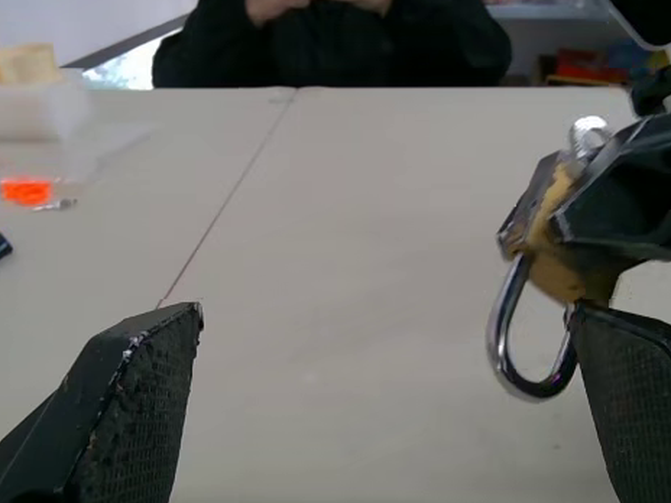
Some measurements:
Input: Find the distance between the spot at pixel x=246, y=273 and the camera.
Output: 35.4 centimetres.
Input: the depth at the spot at pixel x=288, y=162?
Output: 50.3 centimetres.
Input: Please estimate how far the spot at pixel x=593, y=218 lies from the spot at pixel x=0, y=204.
Output: 45.7 centimetres.
Input: How far from the camera would you say the spot at pixel x=593, y=218 is?
Output: 9.9 centimetres.
